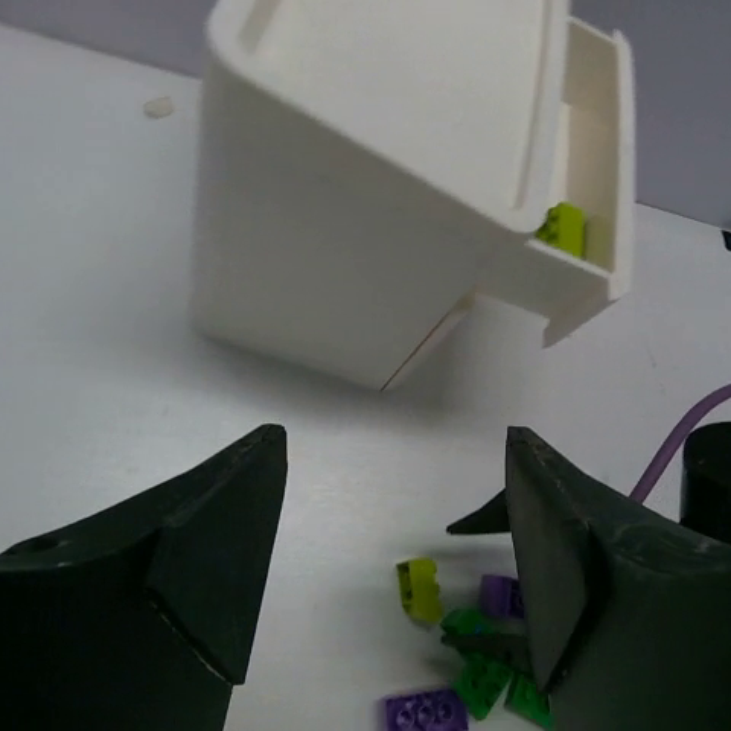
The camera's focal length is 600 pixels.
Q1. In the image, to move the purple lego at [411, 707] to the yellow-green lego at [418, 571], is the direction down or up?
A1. up

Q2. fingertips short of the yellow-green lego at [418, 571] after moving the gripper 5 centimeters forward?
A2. yep

